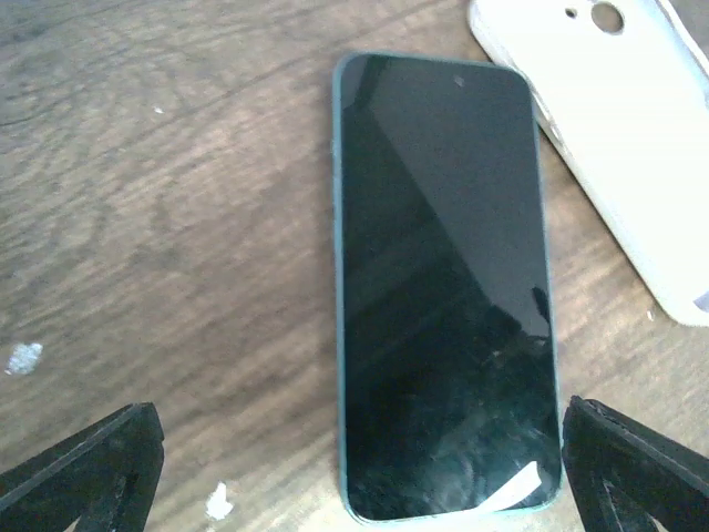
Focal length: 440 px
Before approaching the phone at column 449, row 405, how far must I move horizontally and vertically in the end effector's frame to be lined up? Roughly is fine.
0.03 meters right; 0.02 meters down.

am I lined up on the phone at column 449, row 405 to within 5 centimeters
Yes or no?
Yes

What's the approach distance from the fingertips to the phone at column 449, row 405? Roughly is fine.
0.03 meters forward.

